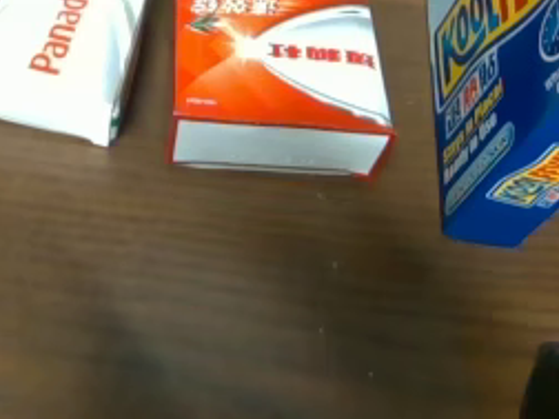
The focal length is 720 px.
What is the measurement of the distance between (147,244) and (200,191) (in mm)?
27

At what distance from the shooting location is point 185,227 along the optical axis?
231 millimetres

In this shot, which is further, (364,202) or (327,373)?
(364,202)

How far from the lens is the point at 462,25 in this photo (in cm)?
26.5

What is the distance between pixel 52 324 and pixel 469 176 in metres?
0.137

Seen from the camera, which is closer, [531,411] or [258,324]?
[531,411]

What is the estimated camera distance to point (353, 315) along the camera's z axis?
22.8cm

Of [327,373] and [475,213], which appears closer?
[327,373]

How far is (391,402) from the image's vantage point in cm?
21.7

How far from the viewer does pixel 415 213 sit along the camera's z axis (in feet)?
0.828

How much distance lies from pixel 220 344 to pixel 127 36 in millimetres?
107

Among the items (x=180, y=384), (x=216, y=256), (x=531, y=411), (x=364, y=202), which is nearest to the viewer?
(x=531, y=411)

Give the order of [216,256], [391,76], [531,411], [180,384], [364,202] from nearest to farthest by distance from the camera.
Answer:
[531,411] → [180,384] → [216,256] → [364,202] → [391,76]

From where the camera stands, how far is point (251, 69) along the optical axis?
22.9cm

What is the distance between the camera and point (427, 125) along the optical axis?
0.273 m

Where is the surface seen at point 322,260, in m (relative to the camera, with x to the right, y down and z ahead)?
(0.013, 0.016, 0.235)

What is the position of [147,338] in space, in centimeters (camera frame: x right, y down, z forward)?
(-3.9, 3.7, 21.1)

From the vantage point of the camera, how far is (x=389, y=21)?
29.9 cm

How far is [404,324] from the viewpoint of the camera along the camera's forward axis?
230 mm

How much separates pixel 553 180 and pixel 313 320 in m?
0.080

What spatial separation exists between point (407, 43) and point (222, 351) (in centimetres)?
15.0

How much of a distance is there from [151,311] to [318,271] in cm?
5.4

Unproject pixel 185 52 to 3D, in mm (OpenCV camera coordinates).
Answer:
(-30, -51, 227)
